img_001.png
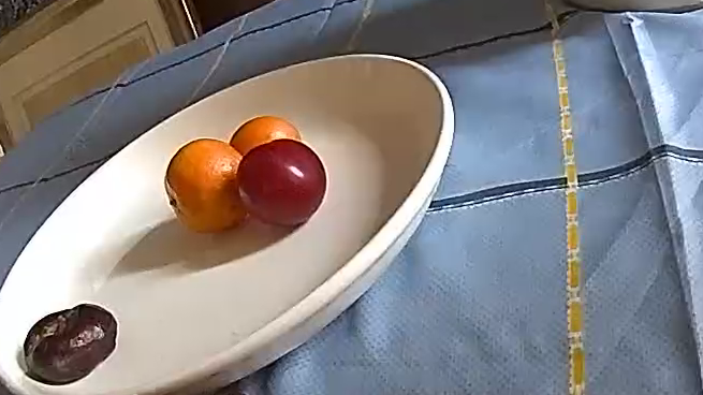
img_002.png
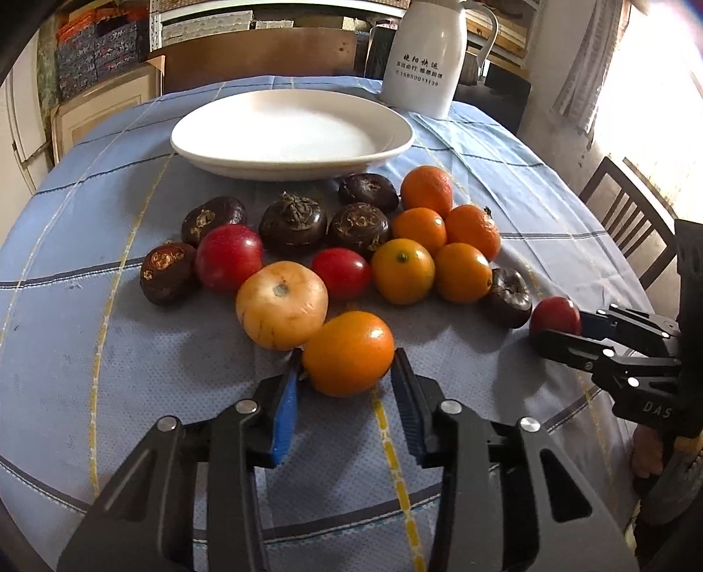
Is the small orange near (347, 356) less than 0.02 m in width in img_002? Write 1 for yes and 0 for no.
0
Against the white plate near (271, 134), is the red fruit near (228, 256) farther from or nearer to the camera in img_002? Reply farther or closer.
closer
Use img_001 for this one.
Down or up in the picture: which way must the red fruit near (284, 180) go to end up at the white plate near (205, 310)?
down
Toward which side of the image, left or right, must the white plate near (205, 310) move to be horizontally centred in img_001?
right
